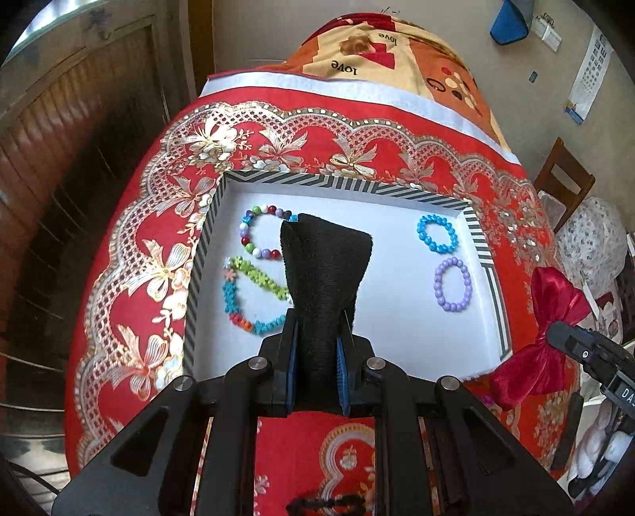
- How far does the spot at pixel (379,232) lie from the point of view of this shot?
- I'd estimate 282 millimeters.
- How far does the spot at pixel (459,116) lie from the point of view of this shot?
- I'd estimate 363 millimeters.
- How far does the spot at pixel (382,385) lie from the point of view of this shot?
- I'd estimate 70 millimeters.
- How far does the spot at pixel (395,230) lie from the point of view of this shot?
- I'd estimate 287 millimeters.
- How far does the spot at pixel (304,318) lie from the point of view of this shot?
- I'd estimate 101 millimeters.
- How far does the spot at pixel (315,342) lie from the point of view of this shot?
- I'd estimate 99 millimeters.
